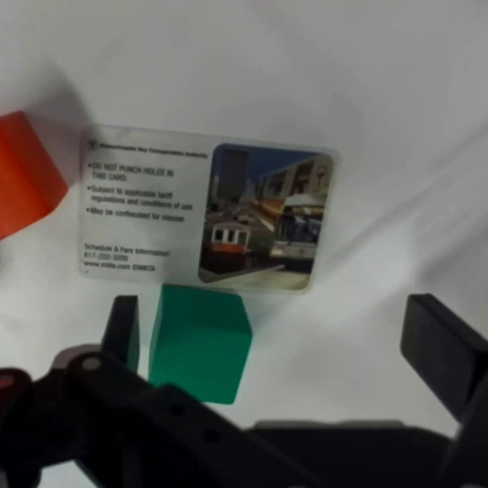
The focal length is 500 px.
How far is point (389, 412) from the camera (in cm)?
20.4
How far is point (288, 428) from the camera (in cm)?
9.6
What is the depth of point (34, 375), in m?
0.194
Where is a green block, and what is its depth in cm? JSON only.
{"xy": [201, 334], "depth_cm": 15.6}
